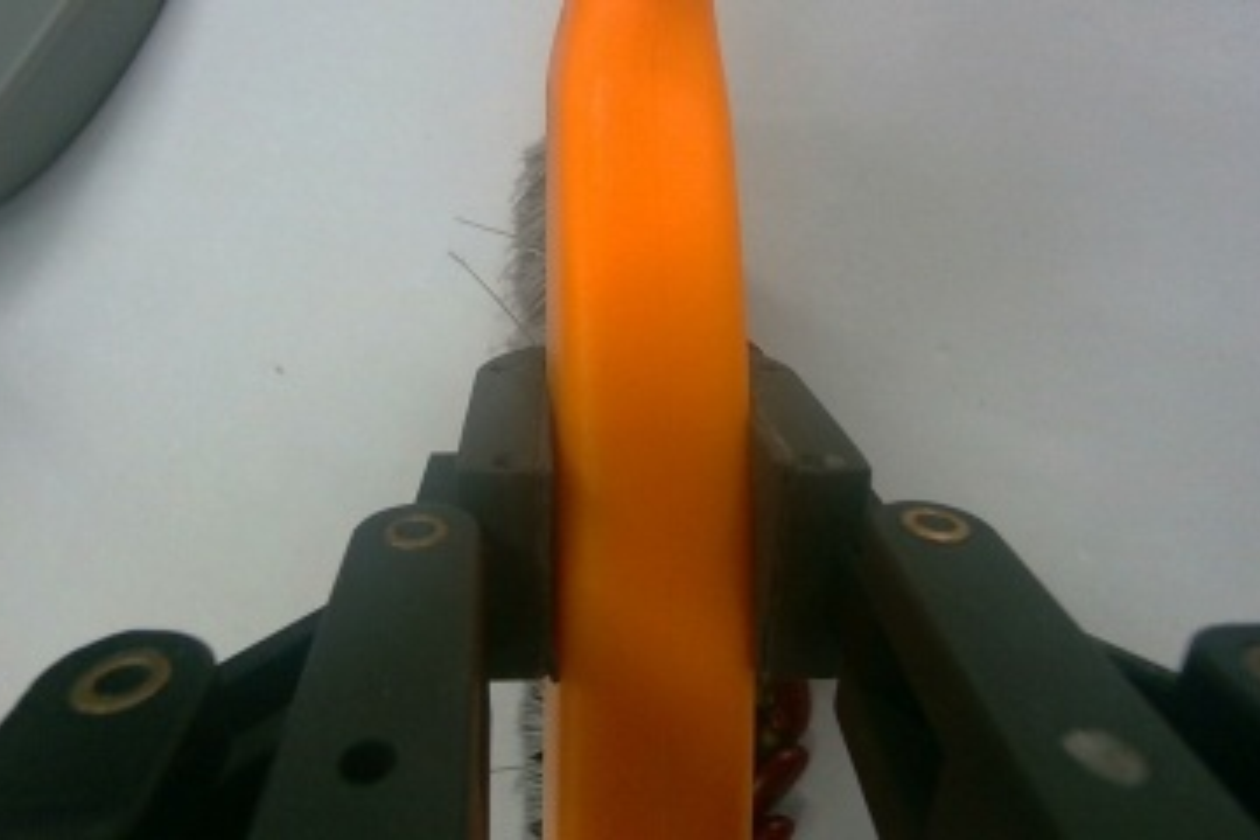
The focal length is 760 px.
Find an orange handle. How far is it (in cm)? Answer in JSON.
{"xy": [649, 348], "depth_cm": 7.8}
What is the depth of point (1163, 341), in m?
0.114
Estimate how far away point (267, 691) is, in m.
0.066
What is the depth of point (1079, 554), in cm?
11.4
